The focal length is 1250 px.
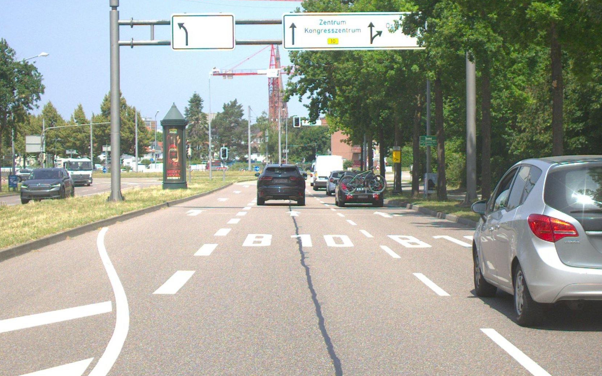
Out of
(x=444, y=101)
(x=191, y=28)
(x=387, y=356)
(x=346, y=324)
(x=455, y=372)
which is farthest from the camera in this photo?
(x=444, y=101)

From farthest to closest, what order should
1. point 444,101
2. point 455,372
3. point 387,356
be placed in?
1. point 444,101
2. point 387,356
3. point 455,372

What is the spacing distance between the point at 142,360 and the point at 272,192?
3863 cm

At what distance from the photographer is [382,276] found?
17.1 meters

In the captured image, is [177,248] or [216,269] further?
[177,248]

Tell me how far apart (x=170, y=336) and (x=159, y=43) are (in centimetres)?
3305

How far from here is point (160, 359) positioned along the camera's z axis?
31.9 feet

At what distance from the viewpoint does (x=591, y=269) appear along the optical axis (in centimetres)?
1043

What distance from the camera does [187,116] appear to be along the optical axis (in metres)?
77.8

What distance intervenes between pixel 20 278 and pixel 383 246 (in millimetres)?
8882

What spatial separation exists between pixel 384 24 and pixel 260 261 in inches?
982

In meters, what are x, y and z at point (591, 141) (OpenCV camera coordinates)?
(12.24, -1.94, 52.45)

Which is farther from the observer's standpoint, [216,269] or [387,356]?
[216,269]

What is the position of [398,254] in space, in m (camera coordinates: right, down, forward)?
(1.65, 1.13, 21.28)

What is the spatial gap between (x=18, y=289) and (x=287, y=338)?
512 centimetres

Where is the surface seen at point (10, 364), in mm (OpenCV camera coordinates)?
(-2182, 1321, 9449)

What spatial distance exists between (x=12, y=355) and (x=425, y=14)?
2988 cm

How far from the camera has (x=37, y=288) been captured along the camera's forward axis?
49.4ft

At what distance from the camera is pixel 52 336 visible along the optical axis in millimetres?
11031

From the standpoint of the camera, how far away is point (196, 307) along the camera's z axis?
43.3 feet

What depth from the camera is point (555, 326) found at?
35.2ft

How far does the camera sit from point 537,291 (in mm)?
10971

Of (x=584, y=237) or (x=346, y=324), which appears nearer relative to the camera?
(x=584, y=237)
